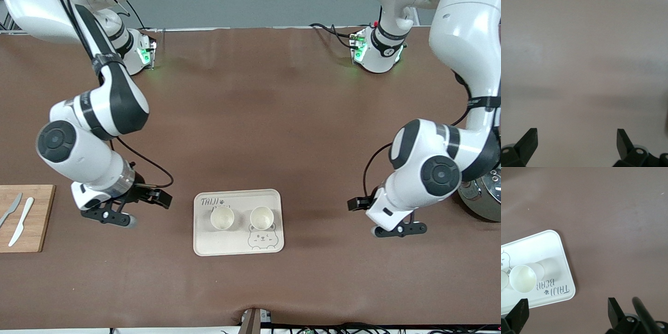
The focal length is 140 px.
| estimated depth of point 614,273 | 40.0 centimeters |
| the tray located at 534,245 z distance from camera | 41.1 centimeters |
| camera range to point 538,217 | 40.5 centimeters |
